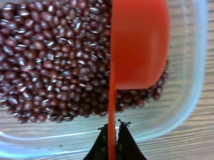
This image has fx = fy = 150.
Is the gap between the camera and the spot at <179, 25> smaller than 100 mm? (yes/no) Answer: No
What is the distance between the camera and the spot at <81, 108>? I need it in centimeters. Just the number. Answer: 12.1
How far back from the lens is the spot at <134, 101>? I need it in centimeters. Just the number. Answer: 12.3
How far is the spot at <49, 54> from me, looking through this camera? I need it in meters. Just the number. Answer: 0.115
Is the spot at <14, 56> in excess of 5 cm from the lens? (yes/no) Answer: Yes
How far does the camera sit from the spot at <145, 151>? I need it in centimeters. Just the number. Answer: 19.7
